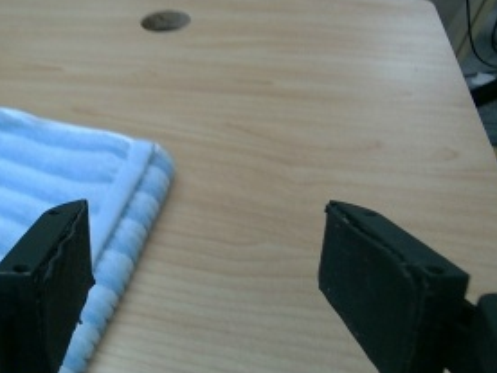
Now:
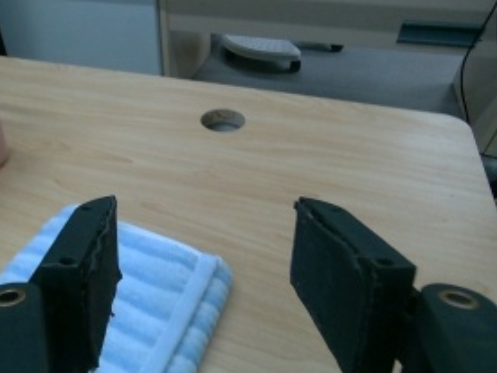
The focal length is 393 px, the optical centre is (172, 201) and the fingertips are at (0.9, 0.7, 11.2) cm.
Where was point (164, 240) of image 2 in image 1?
[92, 132]
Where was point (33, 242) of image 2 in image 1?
out of view
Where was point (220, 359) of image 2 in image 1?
[162, 253]
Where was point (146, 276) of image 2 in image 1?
[71, 173]
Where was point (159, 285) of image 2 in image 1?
[85, 179]
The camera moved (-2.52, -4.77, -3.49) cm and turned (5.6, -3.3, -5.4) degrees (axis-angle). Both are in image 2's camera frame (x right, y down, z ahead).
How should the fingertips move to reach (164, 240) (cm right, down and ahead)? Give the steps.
In image 1: (92, 132)
Lens distortion: small
With the camera's turn undone = (92, 132) rotated by (-5.6, 3.3, 5.4) degrees = (121, 165)
Shift in y = 165 - 240 = -75 px
Pixels from centre = 165 - 201 = -36 px
Depth = (focal length * move down - pixels from centre * move ahead) / shift = (393 * (-4.77) - (-36) * (-3.49)) / (-75) = (-1874.61 - 125.64) / (-75) = -2000.25 / (-75) = 26.7 cm
Right of the camera = (x - centre x) * depth / focal length = (164 - 172) * 26.7 / 393 = -0.5 cm
Down from the camera = (y - centre y) * depth / focal length = (240 - 201) * 26.7 / 393 = 2.6 cm
Offset = (right, down, depth) - fingertips = (-0.5, 2.6, 26.7) - (0.9, 0.7, 11.2) = (-1.4, 1.9, 15.5) cm
Between the fingers? no
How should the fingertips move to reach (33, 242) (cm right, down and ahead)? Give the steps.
In image 1: out of view, so can't triangulate
Depth: about 28.1 cm
Right of the camera = (x - centre x) * depth / focal length = (33 - 172) * 28.1 / 393 = -9.9 cm
Down from the camera = (y - centre y) * depth / focal length = (242 - 201) * 28.1 / 393 = 2.9 cm
Offset = (right, down, depth) - fingertips = (-9.9, 2.9, 28.1) - (0.9, 0.7, 11.2) = (-10.8, 2.2, 16.9) cm
Between the fingers? no
